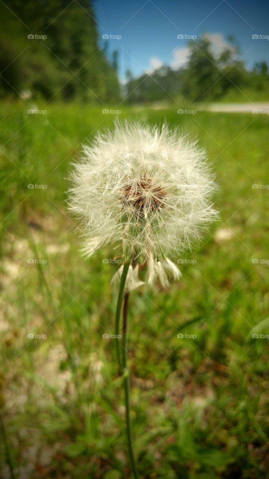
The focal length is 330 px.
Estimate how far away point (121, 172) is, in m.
0.09
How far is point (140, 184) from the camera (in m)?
0.09
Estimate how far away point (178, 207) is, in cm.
9.4
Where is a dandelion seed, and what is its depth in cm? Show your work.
Pixel: (142, 196)
Edges: (127, 121), (162, 284)
Size in pixels = √((162 − 127)² + (284 − 121)²) = 167 px
Actual size ≈ 4.7 cm
Depth = focal length × actual size / size in pixels = 330 × 4.7 / 167 = 9.3 cm
